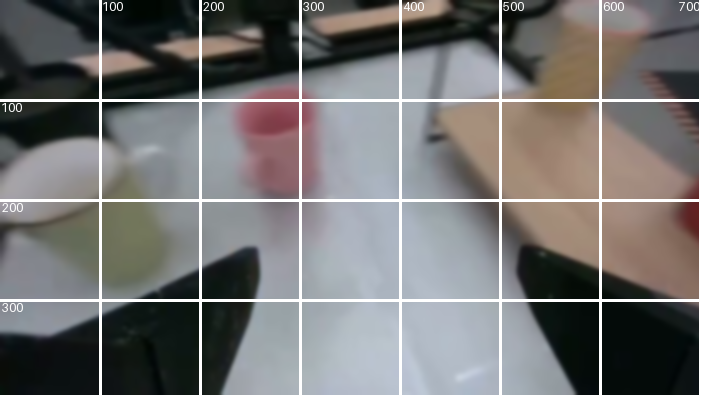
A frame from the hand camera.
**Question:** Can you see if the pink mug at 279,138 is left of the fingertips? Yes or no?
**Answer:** yes

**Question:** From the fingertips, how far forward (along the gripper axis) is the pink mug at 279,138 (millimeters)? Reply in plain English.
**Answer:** In the pointing direction, the distance still to close between the jaws and the pink mug at 279,138 is 243 millimetres.

